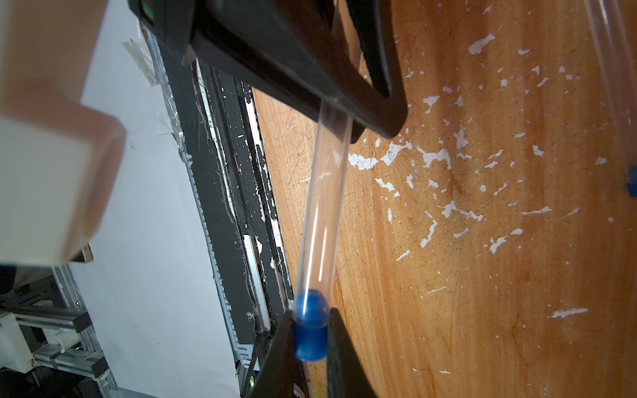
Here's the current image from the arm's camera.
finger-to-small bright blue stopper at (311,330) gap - 0.5 inches.
